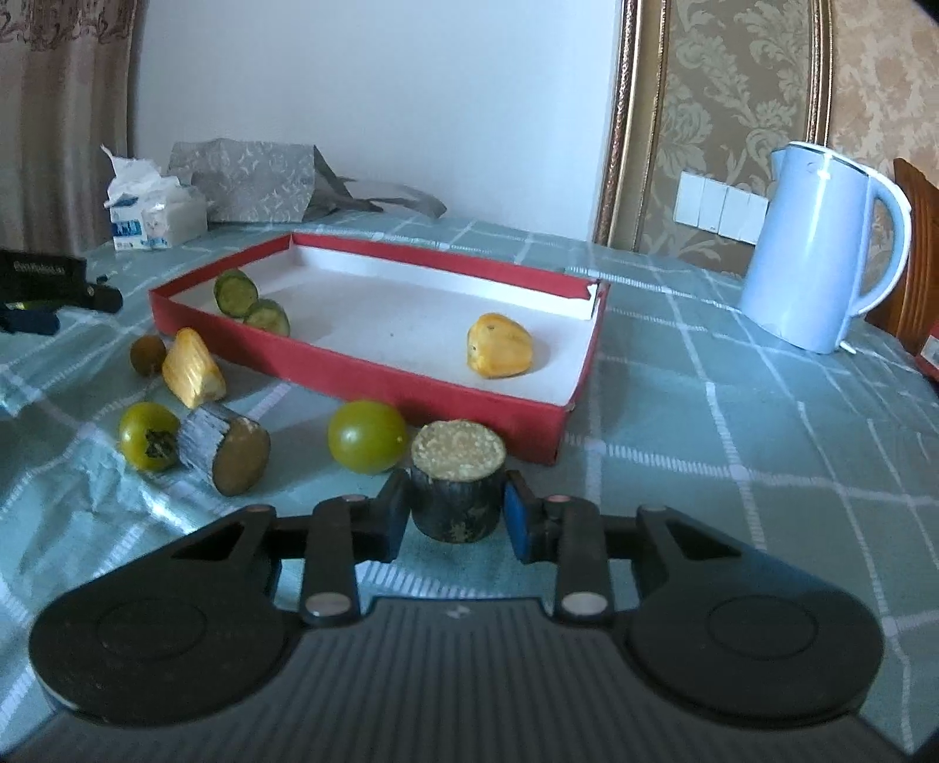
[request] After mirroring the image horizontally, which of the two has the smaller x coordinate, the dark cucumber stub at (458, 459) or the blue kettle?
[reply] the blue kettle
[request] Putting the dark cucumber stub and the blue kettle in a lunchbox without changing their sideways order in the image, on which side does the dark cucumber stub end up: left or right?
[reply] left
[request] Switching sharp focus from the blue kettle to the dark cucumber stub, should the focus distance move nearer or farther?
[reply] nearer
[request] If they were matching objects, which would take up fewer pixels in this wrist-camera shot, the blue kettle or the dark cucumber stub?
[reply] the blue kettle
